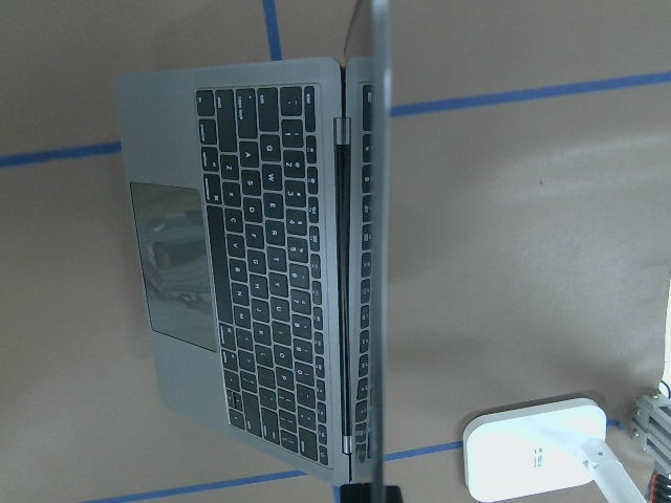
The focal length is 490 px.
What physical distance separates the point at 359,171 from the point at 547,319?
1.081 feet

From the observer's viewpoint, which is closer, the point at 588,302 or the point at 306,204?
the point at 306,204

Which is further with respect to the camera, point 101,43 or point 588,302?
point 588,302

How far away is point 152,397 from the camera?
0.48 m

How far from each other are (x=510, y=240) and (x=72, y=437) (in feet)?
1.57

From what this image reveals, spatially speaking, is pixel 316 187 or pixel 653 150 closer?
pixel 316 187

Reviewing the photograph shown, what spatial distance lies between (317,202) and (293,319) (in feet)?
0.27

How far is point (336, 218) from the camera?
278 millimetres

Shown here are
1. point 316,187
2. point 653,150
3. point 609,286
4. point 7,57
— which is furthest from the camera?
point 609,286

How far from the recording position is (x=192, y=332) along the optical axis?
378 mm

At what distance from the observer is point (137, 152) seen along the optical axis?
1.162 feet

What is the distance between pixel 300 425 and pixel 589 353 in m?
0.34

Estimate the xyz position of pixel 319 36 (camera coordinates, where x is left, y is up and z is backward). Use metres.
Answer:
(0.013, 0.177, -0.396)

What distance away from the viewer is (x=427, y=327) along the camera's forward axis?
1.603 feet

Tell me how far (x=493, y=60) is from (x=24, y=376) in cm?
52.1

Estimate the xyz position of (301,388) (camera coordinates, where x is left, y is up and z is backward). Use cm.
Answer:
(2.3, -9.2, -33.4)

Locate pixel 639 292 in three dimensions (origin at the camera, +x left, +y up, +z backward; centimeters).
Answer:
(-31.1, -4.0, -49.8)

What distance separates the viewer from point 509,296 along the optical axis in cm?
48.6

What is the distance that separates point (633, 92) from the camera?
433 millimetres

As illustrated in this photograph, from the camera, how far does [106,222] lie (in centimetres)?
42.7

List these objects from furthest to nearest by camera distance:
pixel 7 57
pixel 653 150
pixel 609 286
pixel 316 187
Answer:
1. pixel 609 286
2. pixel 653 150
3. pixel 7 57
4. pixel 316 187

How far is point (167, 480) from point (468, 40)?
521 mm

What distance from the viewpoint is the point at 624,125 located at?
441 mm
